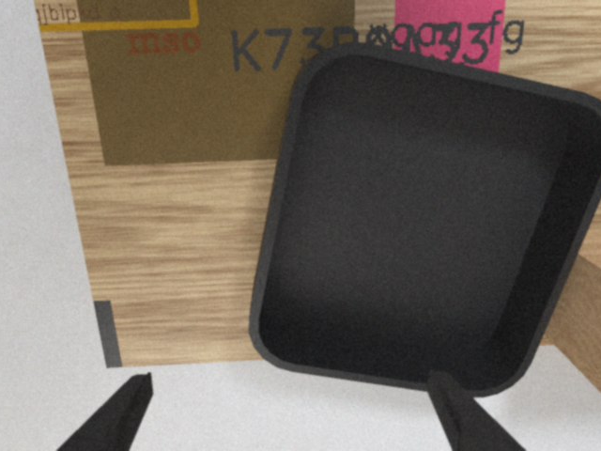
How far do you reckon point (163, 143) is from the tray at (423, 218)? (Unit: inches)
4.8 inches
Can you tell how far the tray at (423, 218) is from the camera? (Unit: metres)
0.217 metres
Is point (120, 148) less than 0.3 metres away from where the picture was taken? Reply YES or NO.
YES
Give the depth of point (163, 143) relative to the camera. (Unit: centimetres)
20.5 centimetres
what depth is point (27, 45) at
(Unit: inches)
7.5 inches
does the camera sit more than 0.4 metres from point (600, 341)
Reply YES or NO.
NO
